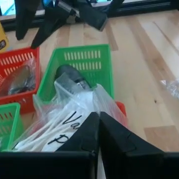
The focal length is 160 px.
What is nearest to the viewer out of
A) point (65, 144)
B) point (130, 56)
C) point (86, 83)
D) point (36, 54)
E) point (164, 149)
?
point (65, 144)

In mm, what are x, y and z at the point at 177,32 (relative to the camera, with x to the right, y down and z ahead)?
(239, -156, 440)

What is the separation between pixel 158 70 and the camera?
1.106 ft

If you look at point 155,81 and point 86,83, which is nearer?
point 86,83

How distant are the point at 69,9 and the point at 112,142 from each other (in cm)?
19.5

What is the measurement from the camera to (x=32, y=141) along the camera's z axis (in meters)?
0.17

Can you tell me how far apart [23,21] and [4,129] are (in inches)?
6.58

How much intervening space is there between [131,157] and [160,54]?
0.37 m

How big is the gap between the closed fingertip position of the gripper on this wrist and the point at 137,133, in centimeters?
15.2

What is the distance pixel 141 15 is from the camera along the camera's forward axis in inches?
21.55

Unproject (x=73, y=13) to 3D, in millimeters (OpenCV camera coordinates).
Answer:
(-21, -102, 215)

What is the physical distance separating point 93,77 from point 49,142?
20.0 cm

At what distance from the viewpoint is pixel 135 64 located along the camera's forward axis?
360 mm

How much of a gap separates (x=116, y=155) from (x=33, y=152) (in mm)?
43

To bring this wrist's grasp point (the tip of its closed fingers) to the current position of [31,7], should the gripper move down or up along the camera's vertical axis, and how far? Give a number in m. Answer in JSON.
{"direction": "up", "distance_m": 0.140}

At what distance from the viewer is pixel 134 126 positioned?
0.813ft

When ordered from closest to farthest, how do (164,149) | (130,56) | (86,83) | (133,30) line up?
1. (164,149)
2. (86,83)
3. (130,56)
4. (133,30)

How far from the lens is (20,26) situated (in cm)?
23.6

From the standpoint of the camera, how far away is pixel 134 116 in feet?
0.86

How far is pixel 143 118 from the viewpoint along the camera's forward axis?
0.26 m

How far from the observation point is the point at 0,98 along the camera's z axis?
0.792 feet

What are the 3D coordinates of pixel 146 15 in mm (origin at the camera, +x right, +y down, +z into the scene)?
(193, -250, 546)

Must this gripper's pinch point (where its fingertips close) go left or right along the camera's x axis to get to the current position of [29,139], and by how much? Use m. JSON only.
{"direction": "left", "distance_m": 0.071}

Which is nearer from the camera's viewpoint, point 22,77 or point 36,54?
point 22,77

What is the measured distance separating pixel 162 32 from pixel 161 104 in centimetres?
26.8

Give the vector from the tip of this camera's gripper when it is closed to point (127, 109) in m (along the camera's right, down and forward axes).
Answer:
(0.057, 0.013, 0.165)
